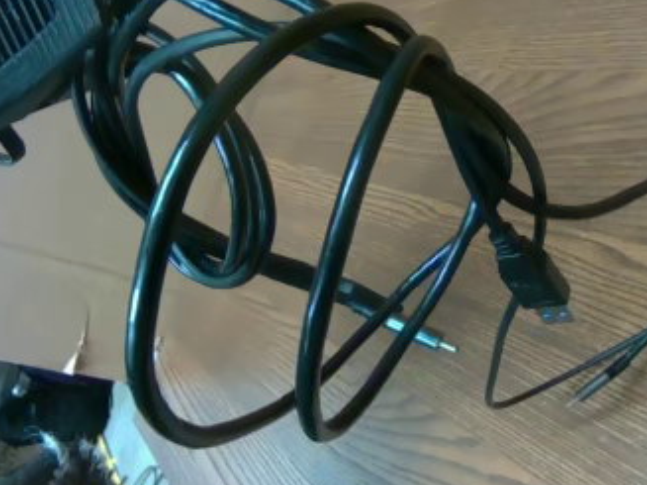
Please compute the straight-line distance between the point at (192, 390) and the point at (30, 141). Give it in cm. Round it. 38 cm
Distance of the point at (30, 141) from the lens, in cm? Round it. 89 cm
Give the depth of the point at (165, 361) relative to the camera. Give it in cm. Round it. 97 cm
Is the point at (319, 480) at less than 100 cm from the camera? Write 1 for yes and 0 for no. 1
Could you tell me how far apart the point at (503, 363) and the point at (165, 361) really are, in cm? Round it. 64 cm
